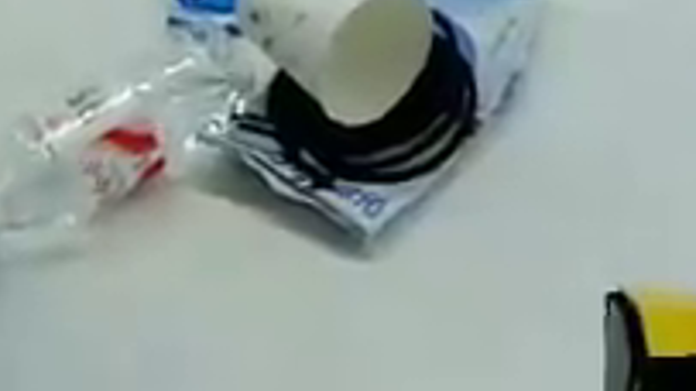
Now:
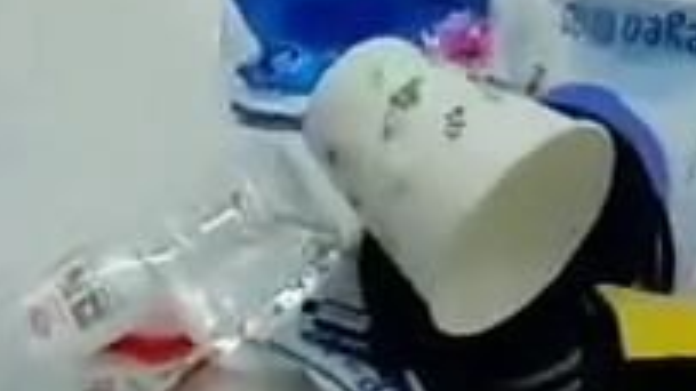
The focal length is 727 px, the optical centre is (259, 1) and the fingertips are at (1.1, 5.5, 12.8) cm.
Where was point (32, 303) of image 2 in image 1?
[42, 114]
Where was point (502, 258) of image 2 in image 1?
[368, 76]
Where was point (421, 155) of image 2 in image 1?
[312, 0]
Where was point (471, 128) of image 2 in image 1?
out of view
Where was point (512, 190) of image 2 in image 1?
[369, 19]
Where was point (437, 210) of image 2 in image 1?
[321, 31]
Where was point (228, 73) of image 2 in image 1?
out of view
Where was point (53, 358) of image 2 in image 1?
[56, 151]
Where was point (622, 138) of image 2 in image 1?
[441, 20]
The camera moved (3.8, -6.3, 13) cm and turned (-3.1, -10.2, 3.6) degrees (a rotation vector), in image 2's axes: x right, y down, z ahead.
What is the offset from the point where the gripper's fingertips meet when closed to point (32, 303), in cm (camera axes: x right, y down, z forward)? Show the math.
Same point in image 1: (42, 114)
Lens distortion: too large to triangulate
Estimated depth: about 22.9 cm
Right of the camera: about -7.9 cm
Down from the camera: about 10.5 cm
From the fingertips = (right, down, depth) - fingertips = (-7.9, 10.5, 22.9) - (1.1, 5.5, 12.8) = (-9.0, 5.0, 10.1) cm
Between the fingers? no
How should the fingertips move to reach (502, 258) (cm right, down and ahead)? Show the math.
Same point in image 1: (368, 76)
Lens distortion: too large to triangulate
Estimated depth: about 18.3 cm
Right of the camera: about 6.7 cm
Down from the camera: about 7.1 cm
From the fingertips = (right, down, depth) - fingertips = (6.7, 7.1, 18.3) - (1.1, 5.5, 12.8) = (5.6, 1.6, 5.5) cm
Between the fingers? no
